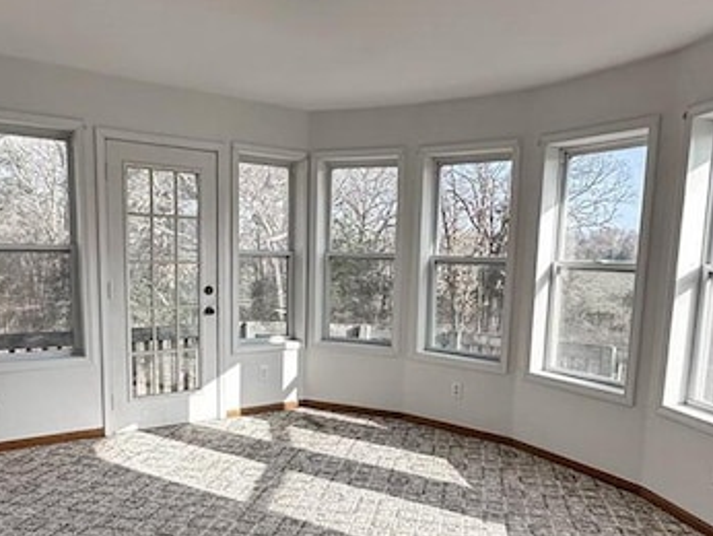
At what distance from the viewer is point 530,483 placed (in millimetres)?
3491

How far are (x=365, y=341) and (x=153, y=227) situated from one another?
186 centimetres

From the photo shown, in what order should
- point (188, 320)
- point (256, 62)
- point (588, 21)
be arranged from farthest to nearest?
point (188, 320)
point (256, 62)
point (588, 21)

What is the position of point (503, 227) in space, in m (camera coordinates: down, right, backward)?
(-0.27, 1.04, -4.32)

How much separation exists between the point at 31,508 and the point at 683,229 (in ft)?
12.0

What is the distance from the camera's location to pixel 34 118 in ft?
12.5

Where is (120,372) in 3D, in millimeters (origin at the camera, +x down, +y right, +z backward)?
(748, -1669, -4200)

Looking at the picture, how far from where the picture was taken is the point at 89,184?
403 cm

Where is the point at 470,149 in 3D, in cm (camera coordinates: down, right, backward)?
(-82, 81, -437)

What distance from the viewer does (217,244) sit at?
458cm

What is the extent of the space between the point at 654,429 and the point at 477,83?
2372 millimetres

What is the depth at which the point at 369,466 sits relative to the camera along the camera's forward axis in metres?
3.70

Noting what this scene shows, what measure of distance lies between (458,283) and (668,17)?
2.18 meters

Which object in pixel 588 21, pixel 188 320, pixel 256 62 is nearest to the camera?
pixel 588 21

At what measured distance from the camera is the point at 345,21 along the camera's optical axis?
3.01 metres

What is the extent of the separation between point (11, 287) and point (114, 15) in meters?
1.89

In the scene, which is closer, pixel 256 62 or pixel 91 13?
pixel 91 13

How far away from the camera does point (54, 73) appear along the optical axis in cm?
390

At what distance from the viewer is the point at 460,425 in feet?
14.5

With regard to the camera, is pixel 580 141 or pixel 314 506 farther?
pixel 580 141

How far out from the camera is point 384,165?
4821 mm

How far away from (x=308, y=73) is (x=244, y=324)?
205cm

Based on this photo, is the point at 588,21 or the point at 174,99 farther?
the point at 174,99
